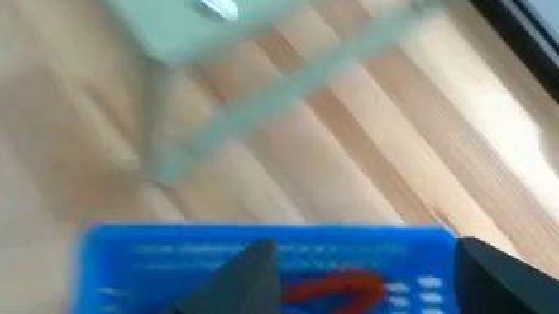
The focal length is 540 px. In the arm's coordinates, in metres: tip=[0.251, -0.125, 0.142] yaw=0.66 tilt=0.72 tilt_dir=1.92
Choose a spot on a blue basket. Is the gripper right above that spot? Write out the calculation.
Blue basket: at (148, 263)
Going straight down, the gripper lands at: (262, 306)
Gap right in the image ≈ -0.052 m
Gap up in the image ≈ 0.013 m
Image right, in the arm's axes = (cos(yaw), sin(yaw)) = (cos(0.66), sin(0.66)) = (0.790, 0.613)
Image up, in the arm's axes = (-sin(yaw), cos(yaw)) = (-0.613, 0.790)
Move = gap right × image right + gap up × image up = -0.052 × (0.790, 0.613) + 0.013 × (-0.613, 0.790) = (-0.049, -0.022) m
Goal = tip + move = (0.251, -0.125) + (-0.049, -0.022) = (0.202, -0.147) m
Length of the move = √((-0.049)² + (-0.022)²) = 0.054 m
Lined up (within 0.02 m)? 0.054 ≥ 0.02, so no
